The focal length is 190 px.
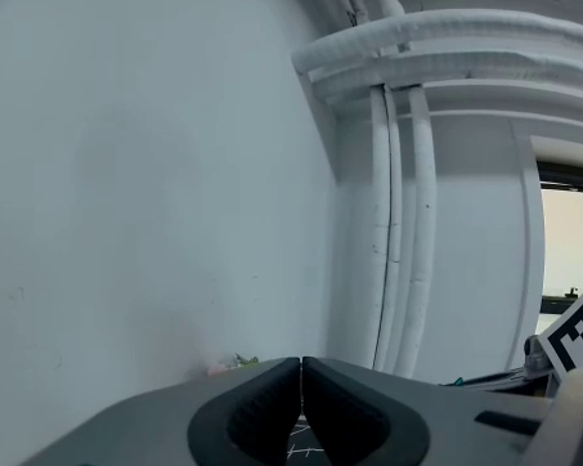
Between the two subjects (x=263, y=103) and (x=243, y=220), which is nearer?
(x=243, y=220)

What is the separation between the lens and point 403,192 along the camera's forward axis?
95.5cm

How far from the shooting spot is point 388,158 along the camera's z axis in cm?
87.0

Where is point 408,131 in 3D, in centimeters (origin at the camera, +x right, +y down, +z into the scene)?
(68.1, -62.7, 101.3)

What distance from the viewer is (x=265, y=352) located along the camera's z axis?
2.164 feet

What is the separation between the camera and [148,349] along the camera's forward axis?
0.336 metres

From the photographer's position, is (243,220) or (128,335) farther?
(243,220)

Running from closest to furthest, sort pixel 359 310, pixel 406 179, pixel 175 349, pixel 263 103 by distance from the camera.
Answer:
pixel 175 349 < pixel 263 103 < pixel 406 179 < pixel 359 310

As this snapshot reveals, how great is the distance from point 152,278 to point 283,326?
56.1cm

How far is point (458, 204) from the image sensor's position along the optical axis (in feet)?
2.798

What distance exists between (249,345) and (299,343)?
1.173ft

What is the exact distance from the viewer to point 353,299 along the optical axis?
1.104m

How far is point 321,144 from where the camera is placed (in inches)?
42.57

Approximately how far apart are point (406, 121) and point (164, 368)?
62.27 inches

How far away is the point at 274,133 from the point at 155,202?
529 millimetres

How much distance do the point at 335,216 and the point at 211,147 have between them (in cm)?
87.5

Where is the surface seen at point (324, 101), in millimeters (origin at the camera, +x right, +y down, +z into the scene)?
(202, -852, 1148)

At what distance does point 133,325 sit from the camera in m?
0.321

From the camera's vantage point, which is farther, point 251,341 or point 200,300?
point 251,341

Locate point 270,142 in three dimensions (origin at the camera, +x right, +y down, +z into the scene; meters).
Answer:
(-0.079, -0.346, 0.722)

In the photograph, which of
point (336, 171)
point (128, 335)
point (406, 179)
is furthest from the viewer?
point (336, 171)

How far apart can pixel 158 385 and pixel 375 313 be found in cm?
84.3

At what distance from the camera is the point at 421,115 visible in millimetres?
803
